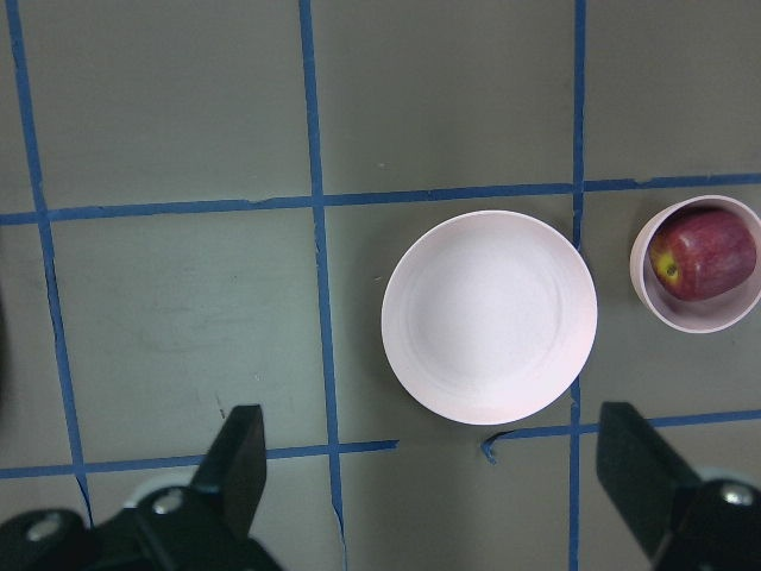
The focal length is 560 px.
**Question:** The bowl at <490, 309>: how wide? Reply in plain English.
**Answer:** To fit around the bowl at <490, 309>, the fingers should spread 19.6 cm.

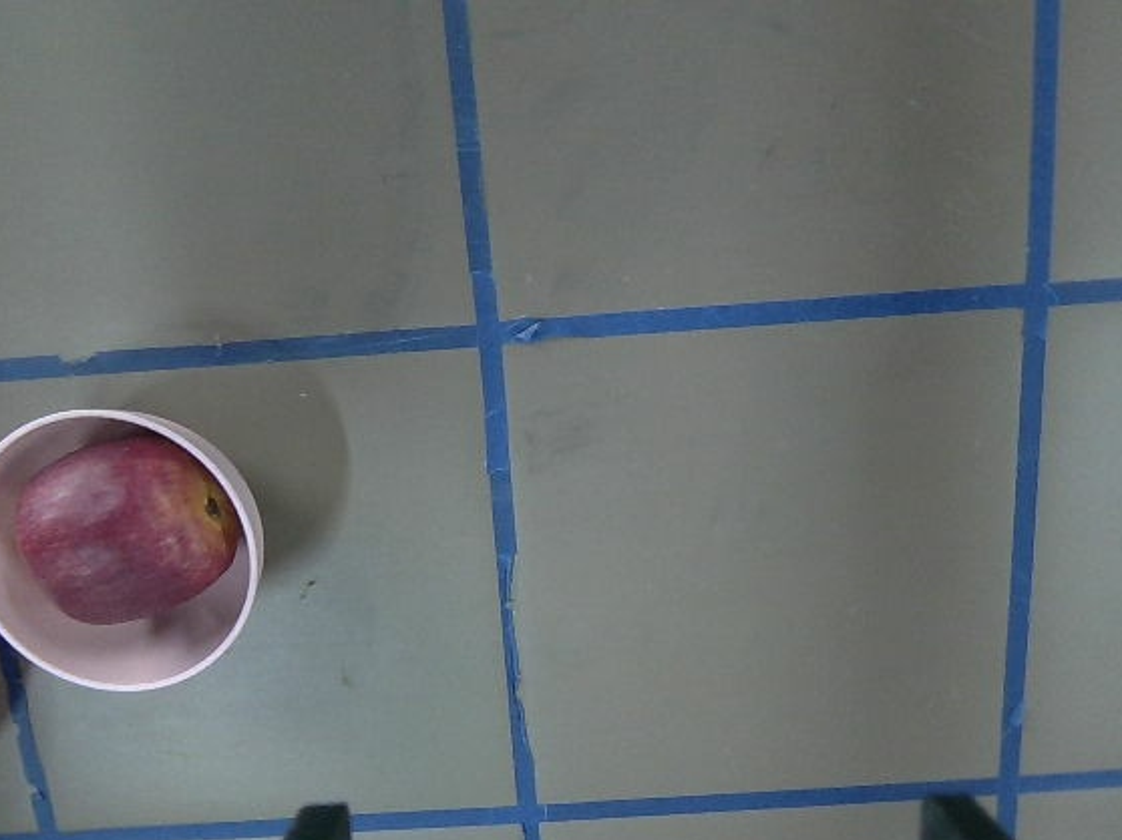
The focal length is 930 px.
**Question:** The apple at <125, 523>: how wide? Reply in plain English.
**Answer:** To fit around the apple at <125, 523>, the fingers should spread 7.6 cm.

